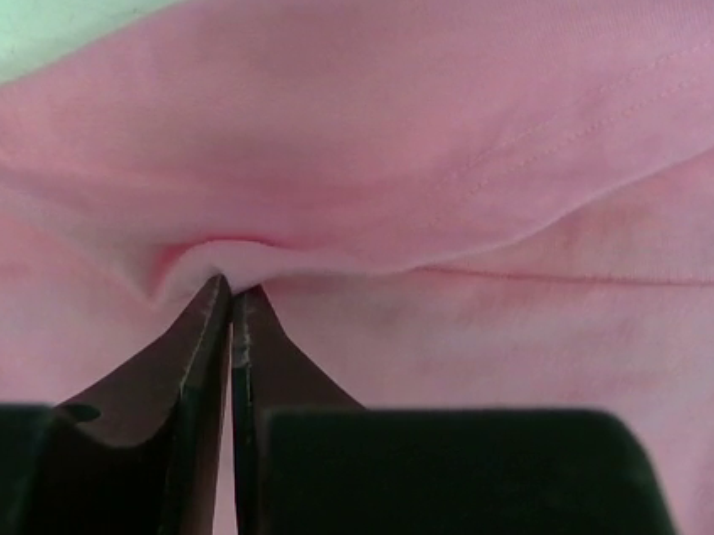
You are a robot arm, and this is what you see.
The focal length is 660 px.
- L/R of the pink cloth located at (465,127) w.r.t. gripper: right
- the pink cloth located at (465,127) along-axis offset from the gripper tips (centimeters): 3.3
